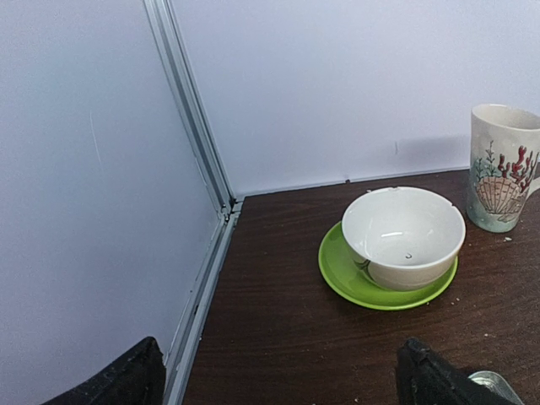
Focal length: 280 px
<question>If the shell-print mug must end up exactly halfway across the photo, which way does it travel, right or left?</question>
<answer>Left.</answer>
<question>If the camera turned toward the shell-print mug and badly overshot, from which edge of the view would the shell-print mug leave, right or left?</question>
<answer>Left.</answer>
